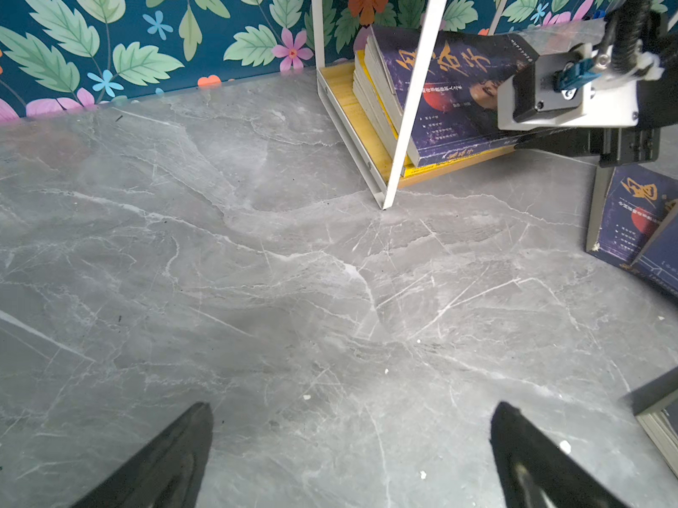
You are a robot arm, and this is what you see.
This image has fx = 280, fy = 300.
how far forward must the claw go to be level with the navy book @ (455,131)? Approx. 23.6 cm.
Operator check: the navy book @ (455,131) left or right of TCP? Easy: right.
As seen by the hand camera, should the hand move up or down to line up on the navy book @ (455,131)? Camera frame says up.
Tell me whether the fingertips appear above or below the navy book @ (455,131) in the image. The fingertips appear below the navy book @ (455,131) in the image.
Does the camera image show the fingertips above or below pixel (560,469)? In the camera image, the fingertips are above pixel (560,469).
